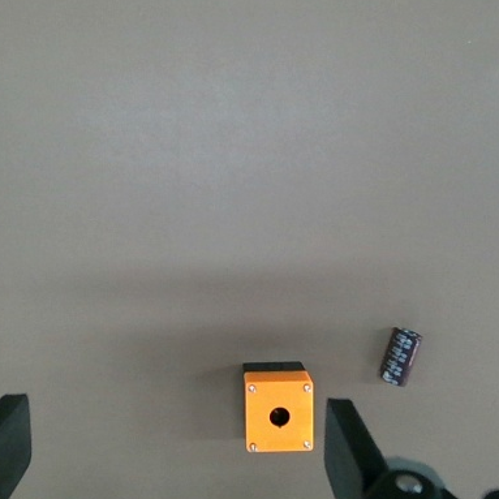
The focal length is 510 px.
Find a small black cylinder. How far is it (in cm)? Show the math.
Position in the image: (399, 357)
Edges: (390, 384), (408, 329)
Size in pixels = √((408 − 390)² + (384 − 329)²) = 58 px
Physical size ≈ 6.6 cm
Depth = focal length × physical size / size in pixels = 510 × 6.6 / 58 = 58.0 cm
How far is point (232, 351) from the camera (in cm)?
59.5
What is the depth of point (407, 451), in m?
0.61
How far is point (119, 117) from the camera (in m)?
0.57
